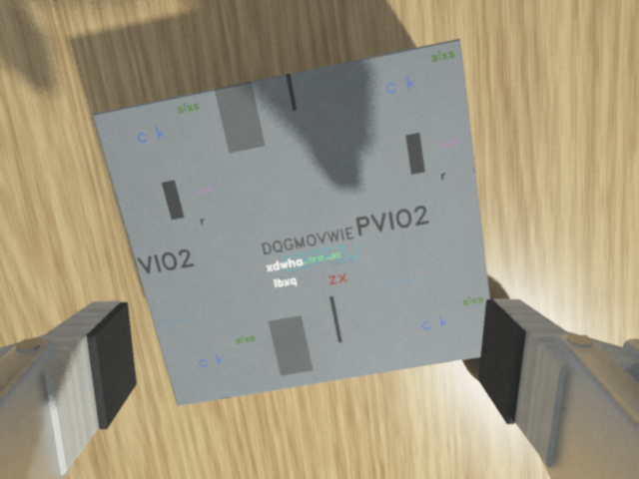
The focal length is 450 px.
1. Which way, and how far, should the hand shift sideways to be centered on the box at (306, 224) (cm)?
Left by 0.1 centimetres.
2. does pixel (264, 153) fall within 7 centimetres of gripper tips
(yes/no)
No.
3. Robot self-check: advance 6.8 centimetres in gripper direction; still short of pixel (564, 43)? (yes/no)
Yes.
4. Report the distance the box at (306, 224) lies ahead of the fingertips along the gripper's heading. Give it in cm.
Around 7.1 centimetres.
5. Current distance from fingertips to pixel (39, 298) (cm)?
Around 20.8 centimetres.
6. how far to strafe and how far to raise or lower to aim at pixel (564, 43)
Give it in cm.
Right by 12.6 centimetres / up by 9.4 centimetres.
